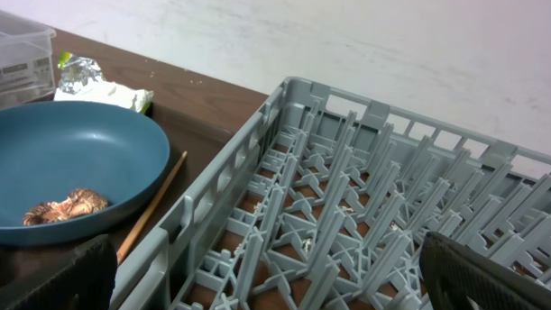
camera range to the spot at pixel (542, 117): 52.2 cm
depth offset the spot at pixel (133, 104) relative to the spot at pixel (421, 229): 6.2 cm
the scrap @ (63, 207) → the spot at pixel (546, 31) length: 70.0 cm
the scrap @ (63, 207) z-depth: 26.3 cm
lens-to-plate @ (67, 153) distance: 34.0 cm
